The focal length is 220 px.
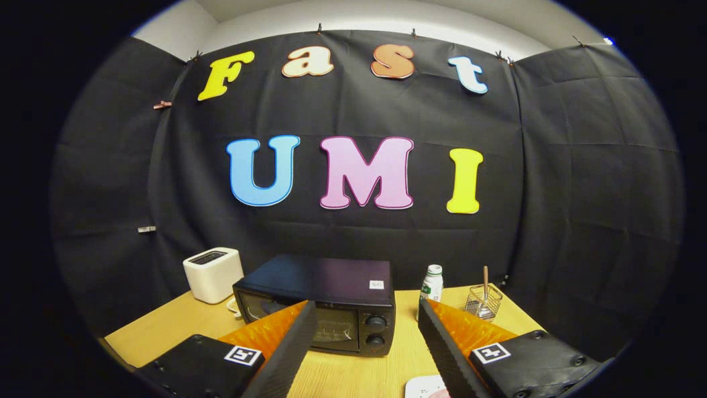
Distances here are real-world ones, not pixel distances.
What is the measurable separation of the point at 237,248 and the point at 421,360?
84.2 cm

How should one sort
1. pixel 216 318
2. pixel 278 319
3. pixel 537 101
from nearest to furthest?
pixel 278 319 < pixel 216 318 < pixel 537 101

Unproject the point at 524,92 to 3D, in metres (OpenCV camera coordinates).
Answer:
(0.910, -0.697, 0.787)

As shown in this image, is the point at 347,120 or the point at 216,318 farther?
the point at 347,120

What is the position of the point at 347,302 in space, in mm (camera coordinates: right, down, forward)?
(-13, 204, 342)

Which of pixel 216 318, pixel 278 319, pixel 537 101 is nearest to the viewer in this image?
pixel 278 319

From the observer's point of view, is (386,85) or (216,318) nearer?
(216,318)

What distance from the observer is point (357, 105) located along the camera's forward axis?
0.837 m

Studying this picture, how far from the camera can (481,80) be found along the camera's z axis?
2.730 ft

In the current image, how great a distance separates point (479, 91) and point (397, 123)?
1.672 ft

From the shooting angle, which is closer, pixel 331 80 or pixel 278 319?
pixel 278 319

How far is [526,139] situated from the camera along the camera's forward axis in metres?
0.824

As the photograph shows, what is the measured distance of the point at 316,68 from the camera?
0.845 metres

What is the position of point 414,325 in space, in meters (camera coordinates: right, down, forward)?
(0.157, 0.383, 0.473)

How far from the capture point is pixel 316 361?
0.345m

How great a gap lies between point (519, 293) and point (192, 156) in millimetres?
1790

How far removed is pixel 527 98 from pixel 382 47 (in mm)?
822

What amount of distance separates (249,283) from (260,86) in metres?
0.940

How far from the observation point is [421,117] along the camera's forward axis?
840 mm

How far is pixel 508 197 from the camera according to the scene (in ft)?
2.786

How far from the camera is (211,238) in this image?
83.3 cm

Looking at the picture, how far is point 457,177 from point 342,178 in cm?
47.4

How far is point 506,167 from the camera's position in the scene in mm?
845
